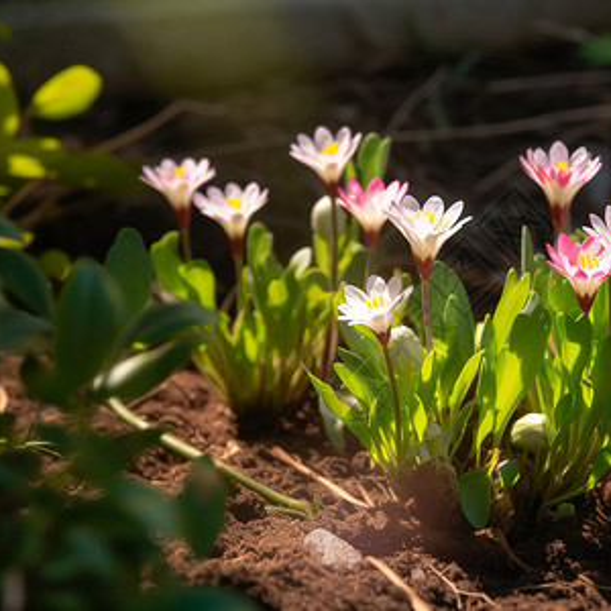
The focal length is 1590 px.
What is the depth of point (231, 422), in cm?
70.9
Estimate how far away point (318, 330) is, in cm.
68.3
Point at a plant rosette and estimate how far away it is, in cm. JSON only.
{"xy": [593, 355], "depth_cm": 61.2}
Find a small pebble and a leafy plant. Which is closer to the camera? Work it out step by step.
Small pebble: at (332, 548), depth ≈ 58.4 cm
Leafy plant: at (257, 322), depth ≈ 67.7 cm
Depths: 58.4 < 67.7
Answer: small pebble
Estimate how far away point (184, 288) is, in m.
0.68
